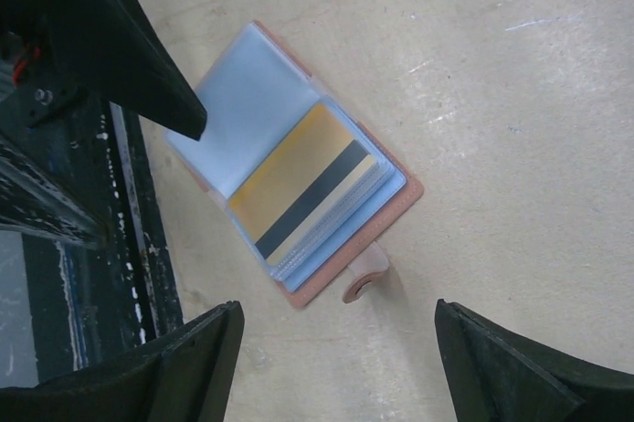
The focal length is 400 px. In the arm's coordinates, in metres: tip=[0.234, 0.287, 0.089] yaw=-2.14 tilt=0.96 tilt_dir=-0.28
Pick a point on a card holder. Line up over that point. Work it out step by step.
Card holder: pixel (309, 184)
Going straight down, the gripper lands at: (391, 310)
Gap right in the picture ≈ -0.041 m
Gap up in the picture ≈ 0.070 m
Picture right, in the arm's axes = (cos(yaw), sin(yaw)) = (cos(-2.14), sin(-2.14)) = (-0.539, -0.842)
Picture up, in the arm's axes = (-sin(yaw), cos(yaw)) = (0.842, -0.539)
Move = gap right × picture right + gap up × picture up = -0.041 × (-0.539, -0.842) + 0.070 × (0.842, -0.539) = (0.081, -0.003) m
Target = tip + move = (0.234, 0.287) + (0.081, -0.003) = (0.315, 0.284) m
Distance to move = √(0.081² + (-0.003)²) = 0.081 m
Lined up before moving (within 0.02 m)? 0.081 ≥ 0.02, so no
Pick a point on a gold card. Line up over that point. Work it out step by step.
Gold card: pixel (319, 162)
Going straight down, the gripper lands at: (391, 310)
Gap right in the picture ≈ -0.034 m
Gap up in the picture ≈ 0.084 m
Picture right, in the arm's axes = (cos(yaw), sin(yaw)) = (cos(-2.14), sin(-2.14)) = (-0.539, -0.842)
Picture up, in the arm's axes = (-sin(yaw), cos(yaw)) = (0.842, -0.539)
Move = gap right × picture right + gap up × picture up = -0.034 × (-0.539, -0.842) + 0.084 × (0.842, -0.539) = (0.089, -0.017) m
Target = tip + move = (0.234, 0.287) + (0.089, -0.017) = (0.323, 0.270) m
Distance to move = √(0.089² + (-0.017)²) = 0.091 m
Lined up before moving (within 0.02 m)? 0.091 ≥ 0.02, so no
